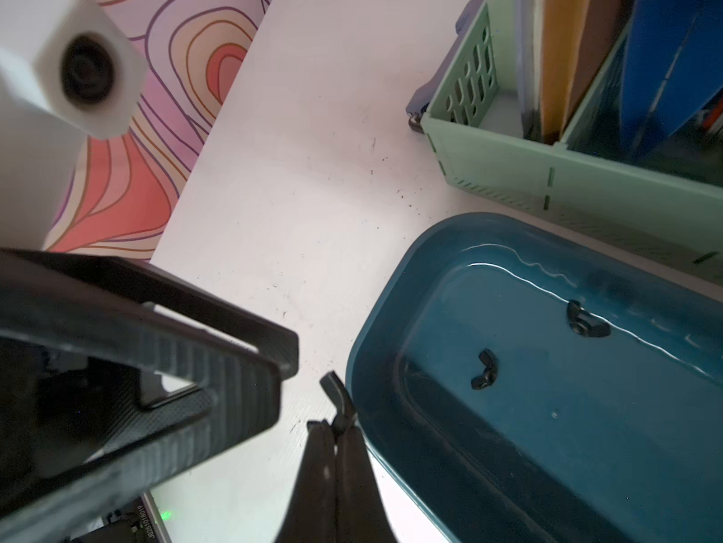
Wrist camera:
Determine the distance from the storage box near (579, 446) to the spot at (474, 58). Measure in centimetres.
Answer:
25.6
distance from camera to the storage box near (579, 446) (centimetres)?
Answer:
20.6
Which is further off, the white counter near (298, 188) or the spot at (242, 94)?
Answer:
spot at (242, 94)
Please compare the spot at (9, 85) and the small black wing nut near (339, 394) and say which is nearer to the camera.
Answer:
spot at (9, 85)
